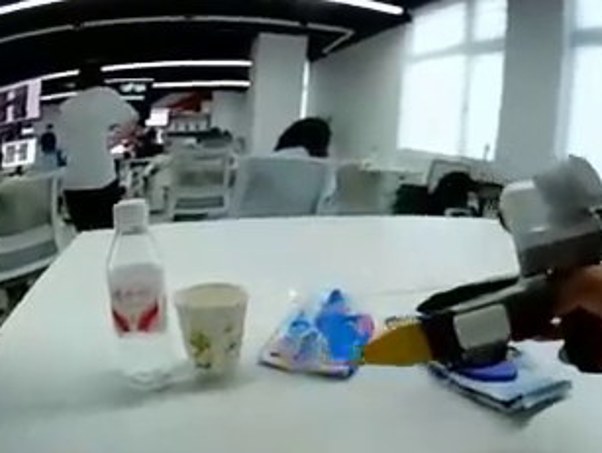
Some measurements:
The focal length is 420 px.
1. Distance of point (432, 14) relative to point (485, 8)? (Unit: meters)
around 0.901m
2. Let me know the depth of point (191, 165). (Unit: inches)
around 129.8in
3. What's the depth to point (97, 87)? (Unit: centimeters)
around 243.2cm
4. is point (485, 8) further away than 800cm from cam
no
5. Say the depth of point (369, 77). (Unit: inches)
around 211.4in
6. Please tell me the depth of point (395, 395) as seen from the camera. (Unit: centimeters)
around 36.3cm
